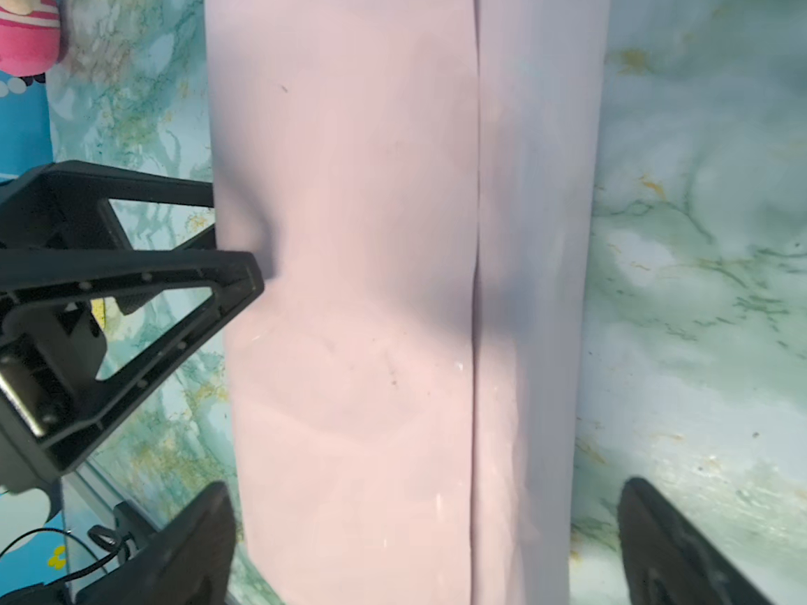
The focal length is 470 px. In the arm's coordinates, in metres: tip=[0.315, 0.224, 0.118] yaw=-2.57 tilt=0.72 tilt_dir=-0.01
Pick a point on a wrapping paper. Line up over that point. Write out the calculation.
Wrapping paper: pixel (408, 56)
Spot straight below the gripper: (502, 430)
Gap right in the picture ≈ -0.024 m
Gap up in the picture ≈ 0.093 m
Picture right, in the arm's axes = (cos(yaw), sin(yaw)) = (cos(-2.57), sin(-2.57)) = (-0.841, -0.541)
Picture up, in the arm's axes = (-sin(yaw), cos(yaw)) = (0.541, -0.841)
Move = gap right × picture right + gap up × picture up = -0.024 × (-0.841, -0.541) + 0.093 × (0.541, -0.841) = (0.070, -0.065) m
Goal = tip + move = (0.315, 0.224) + (0.070, -0.065) = (0.385, 0.159) m
Length of the move = √(0.070² + (-0.065)²) = 0.096 m
Already lined up (within 0.02 m)? 0.096 ≥ 0.02, so no
